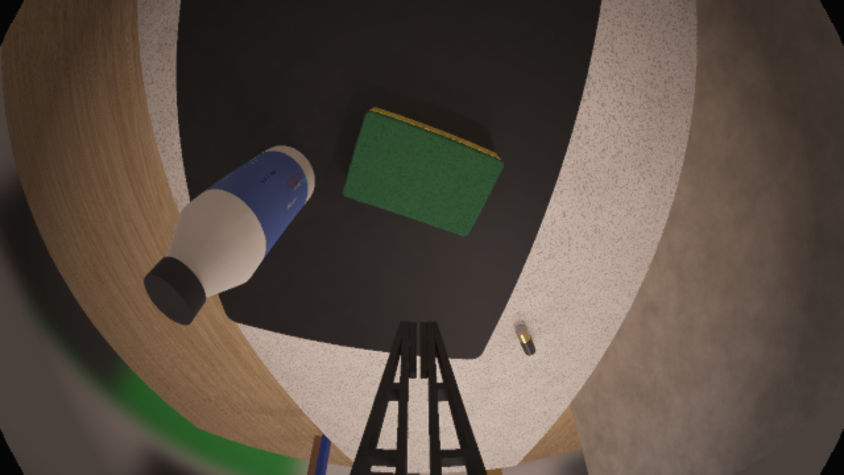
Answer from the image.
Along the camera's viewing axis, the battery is 29 cm out.
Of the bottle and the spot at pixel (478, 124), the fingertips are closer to the bottle.
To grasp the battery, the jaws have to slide right.
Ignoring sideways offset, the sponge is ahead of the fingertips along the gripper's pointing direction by 11 cm.
